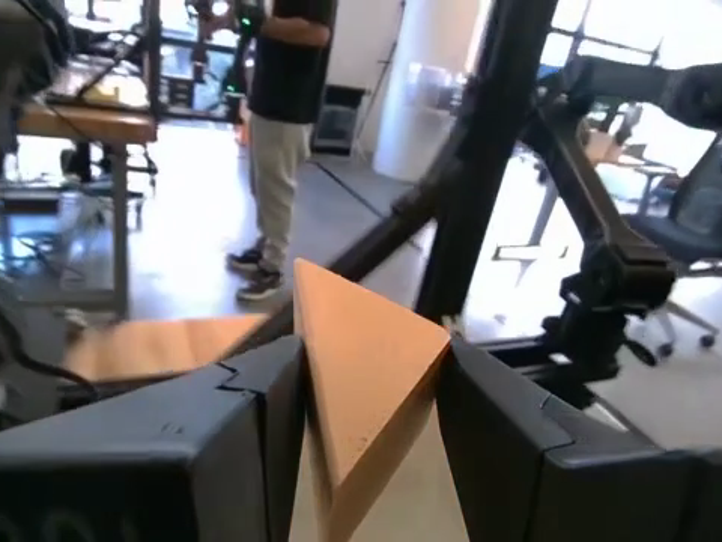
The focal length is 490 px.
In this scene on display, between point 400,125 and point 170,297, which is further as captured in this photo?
point 400,125

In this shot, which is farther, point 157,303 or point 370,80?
point 370,80

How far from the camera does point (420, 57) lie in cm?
421.0

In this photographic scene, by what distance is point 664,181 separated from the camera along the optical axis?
125.82 inches

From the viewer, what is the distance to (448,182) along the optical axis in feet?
1.18

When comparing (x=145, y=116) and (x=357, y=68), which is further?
(x=357, y=68)

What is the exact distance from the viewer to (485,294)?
2.87m

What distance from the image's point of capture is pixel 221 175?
368.3cm

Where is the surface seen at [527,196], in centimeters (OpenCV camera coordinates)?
(134.3, -60.7, 409.2)

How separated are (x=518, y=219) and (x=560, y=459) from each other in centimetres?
402.5

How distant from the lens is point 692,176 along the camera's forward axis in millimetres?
2881

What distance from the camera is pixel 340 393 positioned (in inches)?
3.30

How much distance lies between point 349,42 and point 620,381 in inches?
148.55

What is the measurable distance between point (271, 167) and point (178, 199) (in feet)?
4.38

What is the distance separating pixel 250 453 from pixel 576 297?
567mm

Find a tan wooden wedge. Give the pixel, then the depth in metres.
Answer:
[361,383], 0.087 metres

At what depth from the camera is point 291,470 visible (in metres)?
0.09

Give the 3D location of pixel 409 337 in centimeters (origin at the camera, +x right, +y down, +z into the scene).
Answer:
(0.9, 1.3, 9.8)
